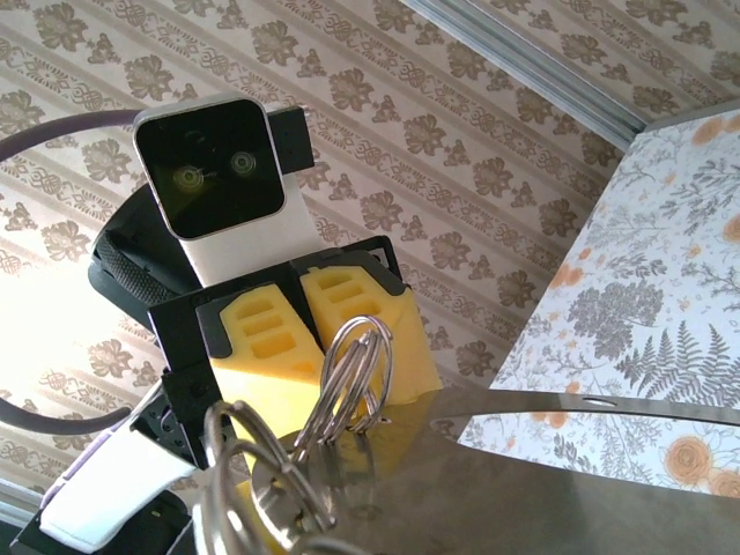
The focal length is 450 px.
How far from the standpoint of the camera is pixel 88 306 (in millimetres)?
711

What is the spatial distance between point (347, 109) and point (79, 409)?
0.655 m

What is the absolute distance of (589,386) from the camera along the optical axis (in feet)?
1.741

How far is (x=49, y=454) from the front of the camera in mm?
733

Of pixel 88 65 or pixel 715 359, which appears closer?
pixel 715 359

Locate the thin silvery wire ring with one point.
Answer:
[338,376]

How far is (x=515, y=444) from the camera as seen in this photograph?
23.77 inches

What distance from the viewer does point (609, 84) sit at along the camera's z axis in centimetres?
69.1

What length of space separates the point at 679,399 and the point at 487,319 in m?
0.386

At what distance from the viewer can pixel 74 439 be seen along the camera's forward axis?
735 millimetres

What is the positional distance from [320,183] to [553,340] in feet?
1.399

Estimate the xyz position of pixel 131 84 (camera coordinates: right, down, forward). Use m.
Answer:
(-0.365, -0.289, 0.673)

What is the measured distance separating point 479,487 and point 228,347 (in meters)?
0.077

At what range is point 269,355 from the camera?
0.116m

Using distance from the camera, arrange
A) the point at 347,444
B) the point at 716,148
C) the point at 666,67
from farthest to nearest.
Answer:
the point at 666,67 → the point at 716,148 → the point at 347,444

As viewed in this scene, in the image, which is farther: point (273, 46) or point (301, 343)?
point (273, 46)

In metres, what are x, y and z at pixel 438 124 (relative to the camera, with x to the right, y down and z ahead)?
(0.106, -0.249, 0.734)

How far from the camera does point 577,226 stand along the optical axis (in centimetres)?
78.4
